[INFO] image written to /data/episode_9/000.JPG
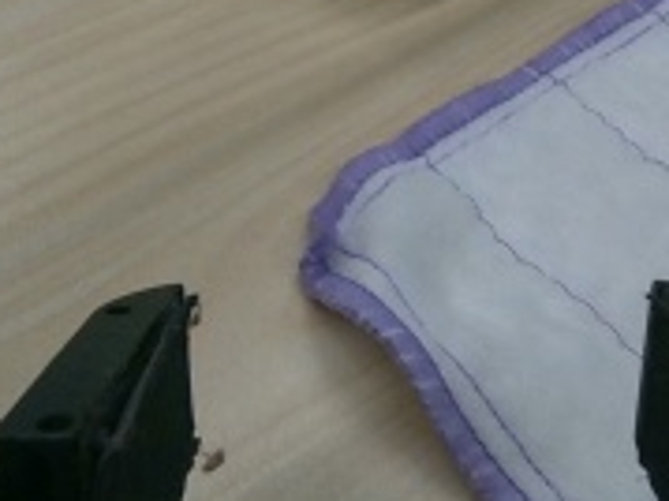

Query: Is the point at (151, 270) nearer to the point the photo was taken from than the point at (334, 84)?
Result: yes
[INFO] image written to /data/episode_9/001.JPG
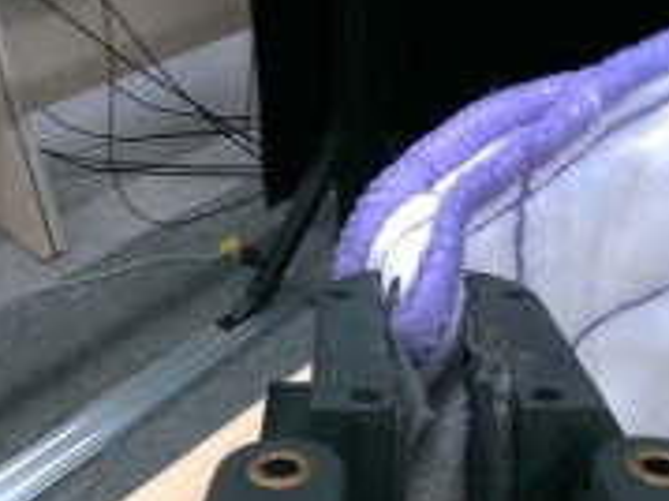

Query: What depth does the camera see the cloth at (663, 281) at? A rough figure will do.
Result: 5 inches
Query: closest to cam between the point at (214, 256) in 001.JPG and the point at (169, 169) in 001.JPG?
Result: the point at (214, 256) in 001.JPG
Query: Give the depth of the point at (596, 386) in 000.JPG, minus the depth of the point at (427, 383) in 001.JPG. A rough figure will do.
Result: 2 inches
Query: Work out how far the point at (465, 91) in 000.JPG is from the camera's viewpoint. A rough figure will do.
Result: 8 inches
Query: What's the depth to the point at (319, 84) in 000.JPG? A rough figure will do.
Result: 8 inches
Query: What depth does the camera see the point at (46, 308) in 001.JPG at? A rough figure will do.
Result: 63 inches
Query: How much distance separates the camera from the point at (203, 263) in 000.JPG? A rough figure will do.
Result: 6 inches
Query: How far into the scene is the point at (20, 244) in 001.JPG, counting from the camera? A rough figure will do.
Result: 70 inches
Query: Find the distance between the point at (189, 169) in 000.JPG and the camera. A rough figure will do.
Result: 7 inches
